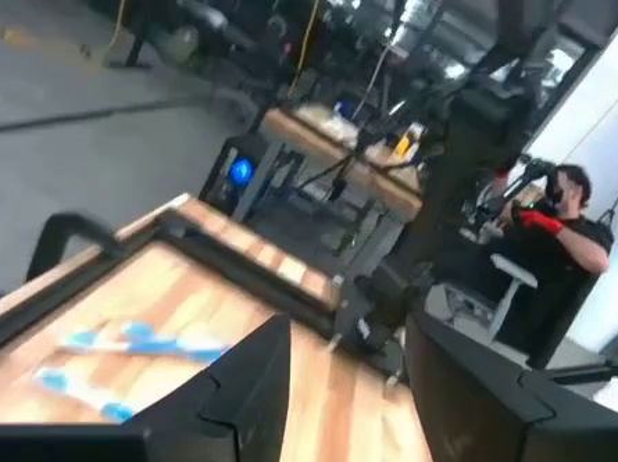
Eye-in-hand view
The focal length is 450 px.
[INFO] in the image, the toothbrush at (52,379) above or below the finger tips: below
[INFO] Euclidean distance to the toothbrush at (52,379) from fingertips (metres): 0.40
